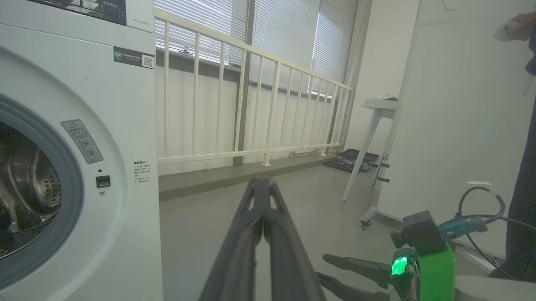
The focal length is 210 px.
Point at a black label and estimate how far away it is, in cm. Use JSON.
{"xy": [133, 57], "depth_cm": 35.1}
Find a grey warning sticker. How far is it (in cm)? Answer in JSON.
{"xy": [81, 141], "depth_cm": 33.4}
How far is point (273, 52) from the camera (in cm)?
169.6
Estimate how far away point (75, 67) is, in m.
0.298
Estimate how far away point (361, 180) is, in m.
2.016
